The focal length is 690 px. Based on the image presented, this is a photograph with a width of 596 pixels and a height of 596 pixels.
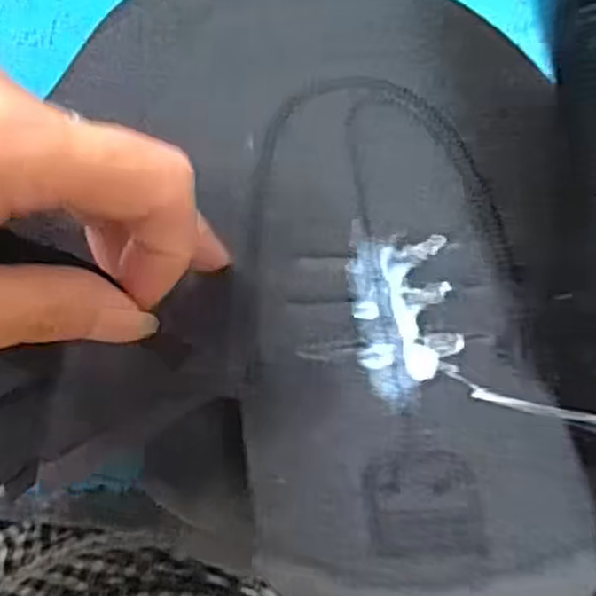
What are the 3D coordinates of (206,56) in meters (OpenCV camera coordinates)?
(-0.030, -0.080, 0.220)

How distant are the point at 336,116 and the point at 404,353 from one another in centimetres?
7.6

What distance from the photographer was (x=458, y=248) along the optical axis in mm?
221

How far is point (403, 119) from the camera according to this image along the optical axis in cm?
22.4

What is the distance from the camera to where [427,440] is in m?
0.207

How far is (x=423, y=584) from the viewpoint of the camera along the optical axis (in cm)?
19.5

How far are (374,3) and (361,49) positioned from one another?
0.016 metres

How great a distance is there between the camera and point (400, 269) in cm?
21.9

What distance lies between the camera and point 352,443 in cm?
20.5

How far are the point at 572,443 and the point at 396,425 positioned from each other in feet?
0.152

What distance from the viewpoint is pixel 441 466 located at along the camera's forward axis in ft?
0.672

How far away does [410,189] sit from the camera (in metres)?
0.223

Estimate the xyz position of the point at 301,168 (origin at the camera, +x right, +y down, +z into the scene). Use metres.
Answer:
(0.000, -0.042, 0.222)

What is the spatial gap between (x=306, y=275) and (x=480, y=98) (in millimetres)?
78

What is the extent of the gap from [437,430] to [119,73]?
5.83 inches

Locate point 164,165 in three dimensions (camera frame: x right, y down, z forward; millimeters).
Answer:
(-30, -30, 150)

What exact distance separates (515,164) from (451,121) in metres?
0.023

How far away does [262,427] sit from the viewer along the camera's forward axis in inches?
8.09
